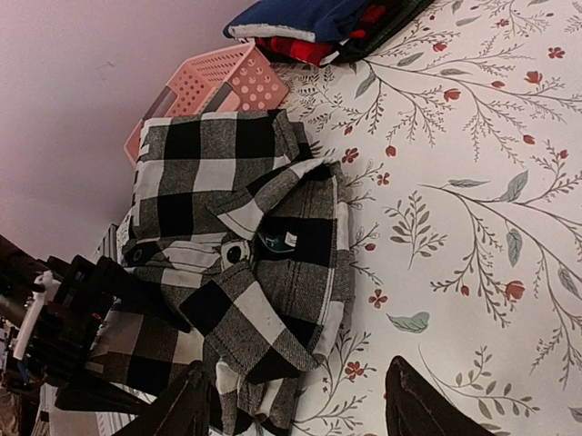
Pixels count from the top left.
> In this image, which is closer: pixel (485,232) or pixel (535,254)?
Pixel (535,254).
> Estimate how far pixel (102,378) lies from pixel (535,254) in the physical scene.
31.4 centimeters.
> How far would I have to move to get from pixel (277,347) to pixel (525,121) in a straight line?
22.8 centimeters.
> How far back from the lens is pixel (353,176)?
25.3 centimeters.
> I need to know which is nearer the camera, pixel (355,175) or pixel (525,121).
Pixel (525,121).
